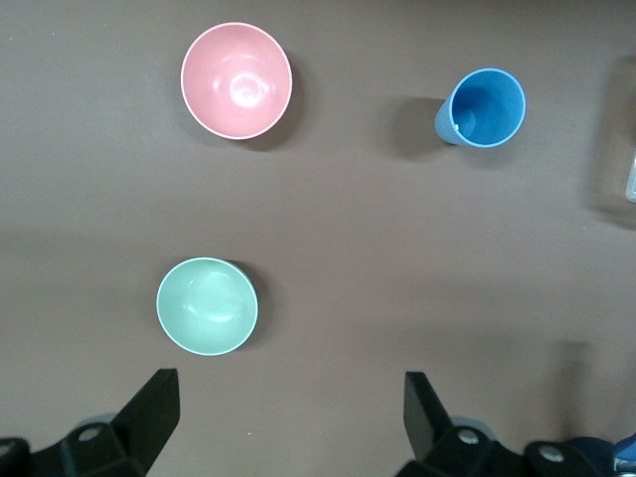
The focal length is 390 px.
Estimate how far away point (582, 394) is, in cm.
57.3
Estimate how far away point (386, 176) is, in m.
0.529
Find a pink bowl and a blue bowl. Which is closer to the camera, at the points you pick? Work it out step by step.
Pink bowl: at (235, 70), depth ≈ 49.7 cm
Blue bowl: at (206, 297), depth ≈ 55.3 cm
Depths: 49.7 < 55.3
Closer: pink bowl
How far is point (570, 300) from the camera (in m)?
0.551
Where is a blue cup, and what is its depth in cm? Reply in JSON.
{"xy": [482, 113], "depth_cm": 49.1}
